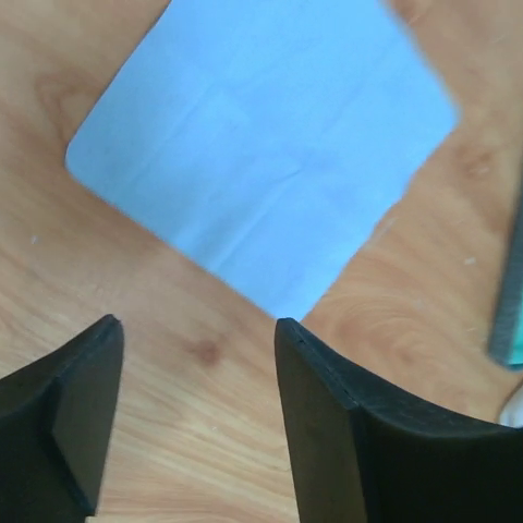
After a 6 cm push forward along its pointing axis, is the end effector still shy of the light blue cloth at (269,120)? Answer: yes
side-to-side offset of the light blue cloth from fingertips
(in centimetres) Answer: right: 2.8 cm
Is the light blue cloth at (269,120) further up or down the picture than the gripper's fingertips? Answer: up
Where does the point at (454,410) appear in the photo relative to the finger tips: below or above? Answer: below
